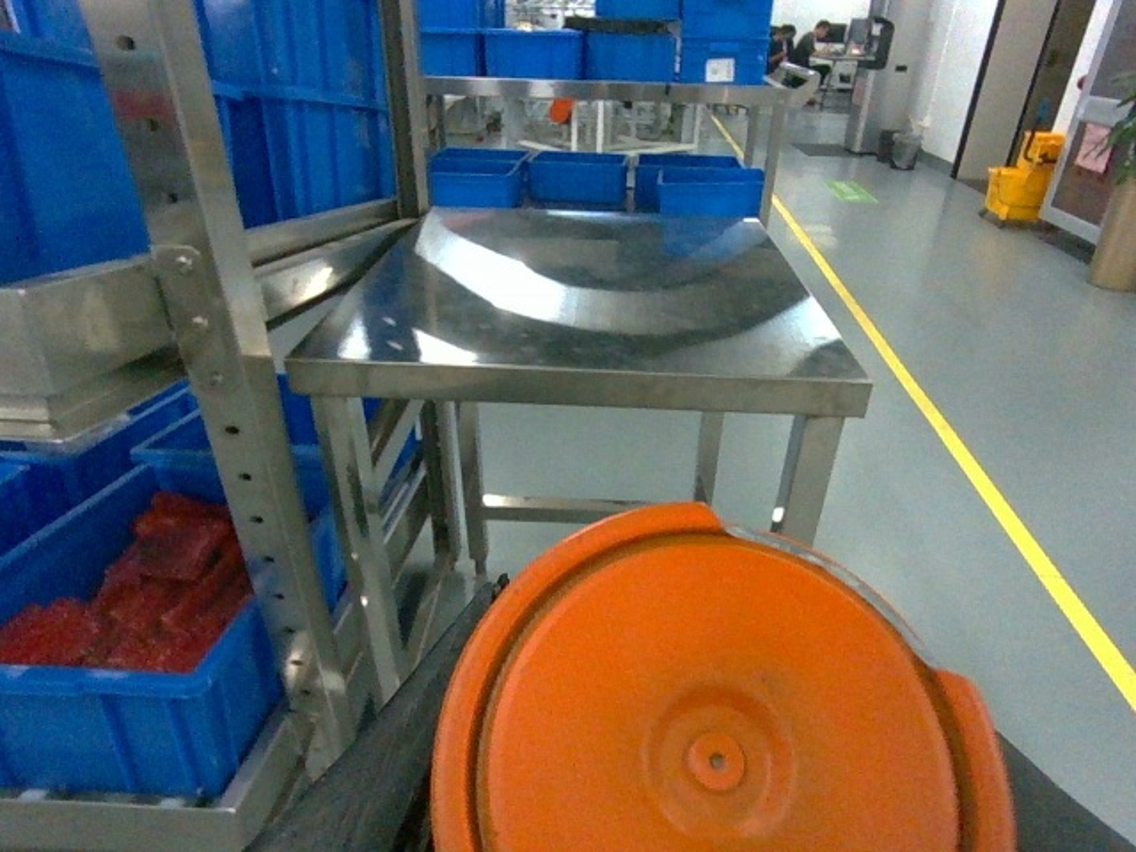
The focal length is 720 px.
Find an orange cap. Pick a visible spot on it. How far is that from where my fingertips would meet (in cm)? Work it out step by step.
Where the fingertips would meet: at (644, 603), depth ~ 10.1 cm
Orange cap: at (680, 684), depth ~ 6.6 cm
Ahead = object depth - fingertip depth = 6.6 - 10.1 = -3.5 cm
Right of the fingertips ~ 0.0 cm
Down from the fingertips ~ 0.0 cm
Total distance = sqrt(ahead**2 + right**2 + down**2) = sqrt((-3.5)**2 + 0.0**2 + 0.0**2) = 3.5 cm
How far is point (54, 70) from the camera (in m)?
0.545
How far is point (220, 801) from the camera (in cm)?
73.4
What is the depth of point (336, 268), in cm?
83.6
